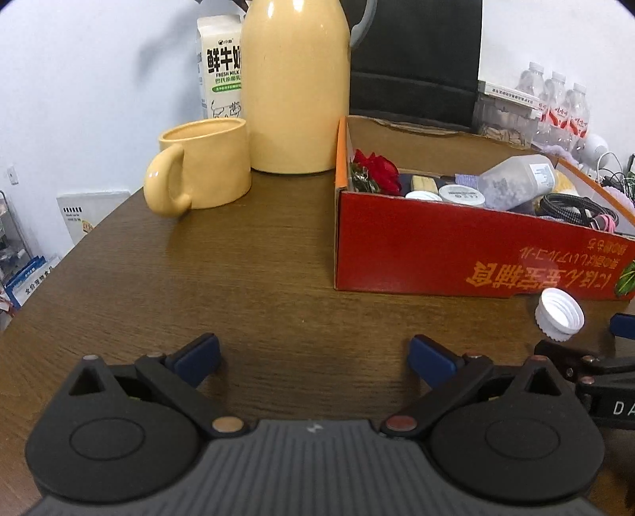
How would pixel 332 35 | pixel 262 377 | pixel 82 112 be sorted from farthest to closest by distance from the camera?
pixel 82 112 > pixel 332 35 > pixel 262 377

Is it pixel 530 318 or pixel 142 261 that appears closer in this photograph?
pixel 530 318

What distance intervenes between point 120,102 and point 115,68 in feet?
0.319

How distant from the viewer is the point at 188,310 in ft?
0.584

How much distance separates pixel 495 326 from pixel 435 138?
254 millimetres

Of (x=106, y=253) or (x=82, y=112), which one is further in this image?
(x=82, y=112)

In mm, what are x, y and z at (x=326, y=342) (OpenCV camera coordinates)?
(6, 43, 161)

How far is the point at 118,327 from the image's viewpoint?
0.534 ft

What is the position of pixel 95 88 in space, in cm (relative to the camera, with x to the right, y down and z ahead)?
(-59.0, -47.3, 52.0)

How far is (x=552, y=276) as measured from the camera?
0.537ft

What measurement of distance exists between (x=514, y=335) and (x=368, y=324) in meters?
0.099

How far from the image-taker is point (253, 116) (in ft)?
1.033

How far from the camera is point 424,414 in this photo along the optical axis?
0.062 meters

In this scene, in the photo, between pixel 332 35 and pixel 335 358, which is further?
pixel 332 35

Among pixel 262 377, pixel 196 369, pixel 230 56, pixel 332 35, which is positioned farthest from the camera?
pixel 230 56

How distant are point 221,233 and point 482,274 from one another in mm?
208

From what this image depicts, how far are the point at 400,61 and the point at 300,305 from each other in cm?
41.1

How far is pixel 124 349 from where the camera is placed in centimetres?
15.0

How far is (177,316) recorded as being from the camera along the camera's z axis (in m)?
0.173

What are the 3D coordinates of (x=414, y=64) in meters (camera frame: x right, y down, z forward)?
(0.153, -0.310, 0.363)

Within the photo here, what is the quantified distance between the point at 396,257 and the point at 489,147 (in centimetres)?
27.4

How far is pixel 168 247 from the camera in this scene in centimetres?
23.3

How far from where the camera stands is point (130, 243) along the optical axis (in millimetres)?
238
